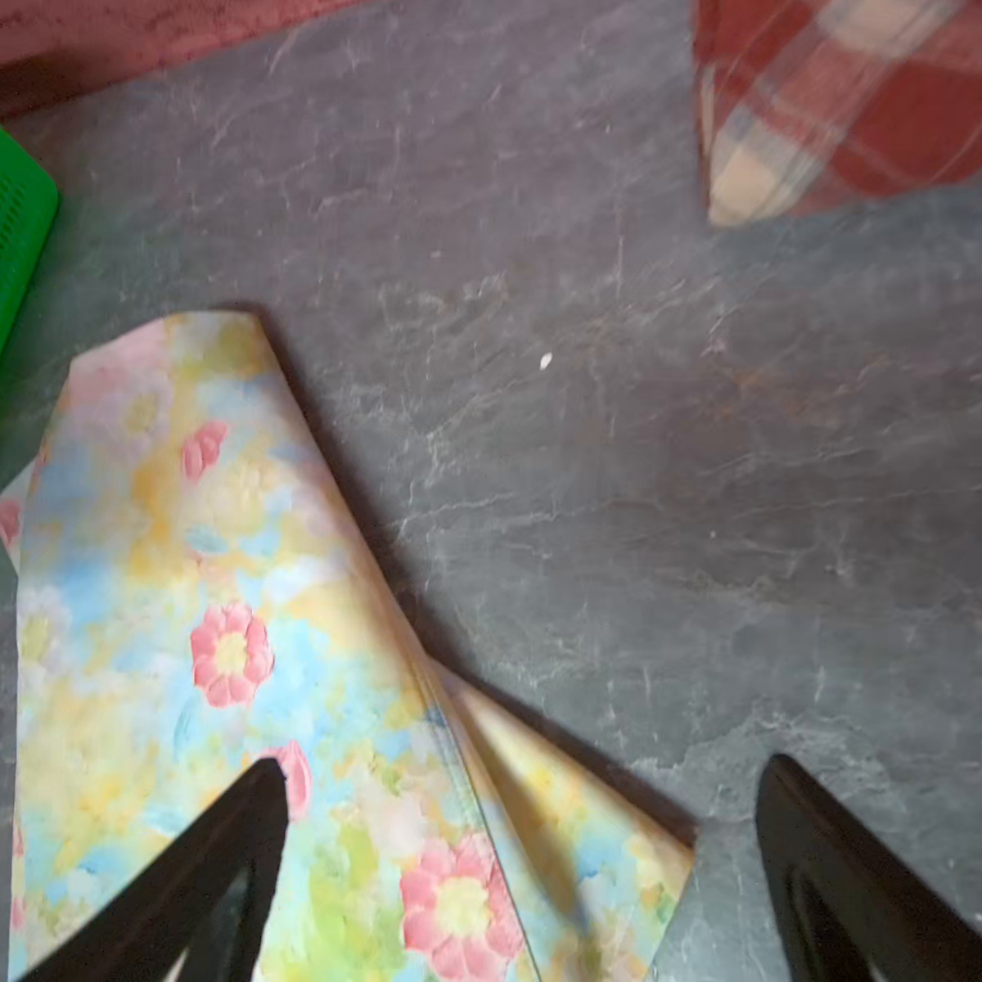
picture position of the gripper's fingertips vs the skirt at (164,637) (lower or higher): lower
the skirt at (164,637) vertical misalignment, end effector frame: 101 millimeters down
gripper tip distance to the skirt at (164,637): 247 millimeters
